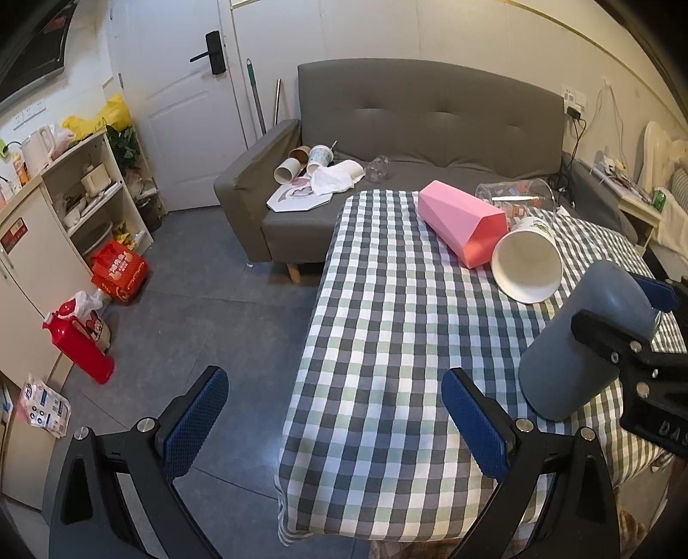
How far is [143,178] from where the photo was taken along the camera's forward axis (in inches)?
53.37

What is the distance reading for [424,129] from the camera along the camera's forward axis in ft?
2.79

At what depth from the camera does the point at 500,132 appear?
2.497 feet

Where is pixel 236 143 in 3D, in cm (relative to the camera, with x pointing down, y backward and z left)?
(-79.0, -115.5, 51.1)

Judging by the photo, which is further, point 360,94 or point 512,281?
point 360,94

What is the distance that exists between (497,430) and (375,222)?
275 millimetres

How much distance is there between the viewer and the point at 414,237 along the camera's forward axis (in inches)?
11.13

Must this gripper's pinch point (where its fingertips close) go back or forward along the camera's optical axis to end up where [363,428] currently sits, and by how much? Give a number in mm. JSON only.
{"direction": "forward", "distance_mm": 25}

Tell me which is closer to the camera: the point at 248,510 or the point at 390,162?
the point at 248,510

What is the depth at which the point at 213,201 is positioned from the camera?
1.46 metres

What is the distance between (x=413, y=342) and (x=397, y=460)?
0.296 ft

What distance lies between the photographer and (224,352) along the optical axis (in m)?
0.82

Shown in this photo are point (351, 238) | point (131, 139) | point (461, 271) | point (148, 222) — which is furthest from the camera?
point (148, 222)

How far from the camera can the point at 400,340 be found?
7.79 inches

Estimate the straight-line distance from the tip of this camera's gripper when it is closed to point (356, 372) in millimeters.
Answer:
59

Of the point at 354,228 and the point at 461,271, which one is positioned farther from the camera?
the point at 354,228

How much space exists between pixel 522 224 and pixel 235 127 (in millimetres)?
1365

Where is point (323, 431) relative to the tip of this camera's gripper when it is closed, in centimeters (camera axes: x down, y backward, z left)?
(5.4, -2.6, 0.7)

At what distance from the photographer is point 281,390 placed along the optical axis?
0.73 meters

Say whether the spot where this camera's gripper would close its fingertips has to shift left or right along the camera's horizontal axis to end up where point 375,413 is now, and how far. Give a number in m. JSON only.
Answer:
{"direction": "right", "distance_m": 0.028}

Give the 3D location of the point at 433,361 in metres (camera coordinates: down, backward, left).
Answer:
(0.049, -0.182, -0.073)

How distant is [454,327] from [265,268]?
950 mm

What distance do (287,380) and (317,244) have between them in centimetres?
41.3

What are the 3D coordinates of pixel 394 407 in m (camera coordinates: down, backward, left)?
(0.076, -0.163, -0.040)

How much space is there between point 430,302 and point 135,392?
39.63 inches

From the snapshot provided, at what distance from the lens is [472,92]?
0.70 m

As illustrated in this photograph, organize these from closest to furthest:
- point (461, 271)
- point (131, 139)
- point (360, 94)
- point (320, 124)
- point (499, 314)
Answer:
point (499, 314) < point (461, 271) < point (360, 94) < point (320, 124) < point (131, 139)
